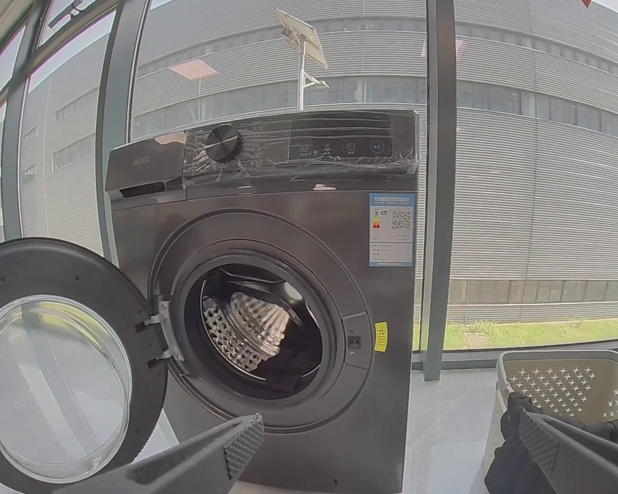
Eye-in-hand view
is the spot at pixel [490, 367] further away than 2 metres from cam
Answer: No.
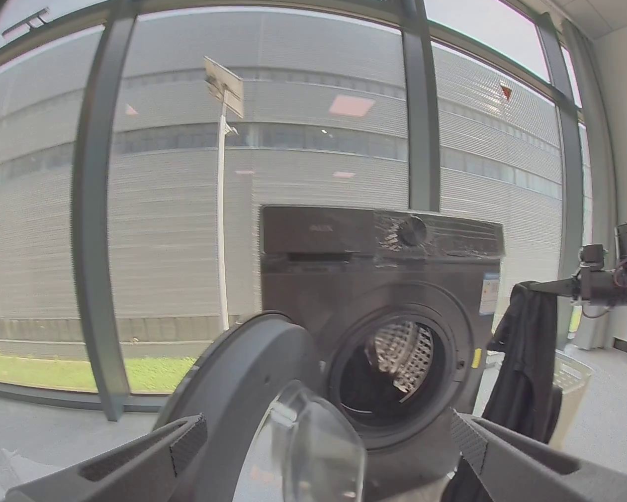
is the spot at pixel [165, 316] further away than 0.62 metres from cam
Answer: Yes.
